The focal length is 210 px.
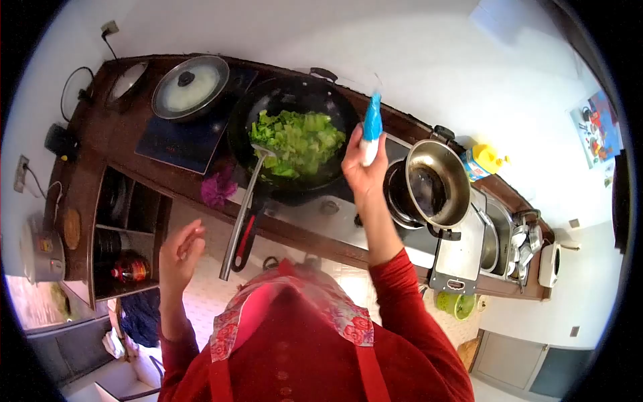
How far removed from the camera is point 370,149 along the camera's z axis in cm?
32.9

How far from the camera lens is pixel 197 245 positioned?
26.8 centimetres

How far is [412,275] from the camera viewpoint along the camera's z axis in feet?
1.091

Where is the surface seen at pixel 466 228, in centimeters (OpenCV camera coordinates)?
(60.5, 11.0, 64.8)

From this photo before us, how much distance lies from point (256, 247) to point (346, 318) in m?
1.251

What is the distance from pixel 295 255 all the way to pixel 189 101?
3.936 feet

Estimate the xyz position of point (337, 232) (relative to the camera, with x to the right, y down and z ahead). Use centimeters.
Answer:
(6.9, 9.1, 59.4)

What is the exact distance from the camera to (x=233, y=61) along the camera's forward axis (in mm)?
566

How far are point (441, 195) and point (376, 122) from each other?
472 millimetres

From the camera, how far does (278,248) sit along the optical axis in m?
1.450

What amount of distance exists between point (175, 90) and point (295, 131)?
0.393 m

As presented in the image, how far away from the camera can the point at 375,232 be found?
1.182ft

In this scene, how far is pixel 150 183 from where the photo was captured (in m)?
0.540

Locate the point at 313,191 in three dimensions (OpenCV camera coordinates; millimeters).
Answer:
(0, -24, 568)

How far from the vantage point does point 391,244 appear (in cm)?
35.9

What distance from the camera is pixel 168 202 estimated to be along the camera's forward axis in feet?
3.577
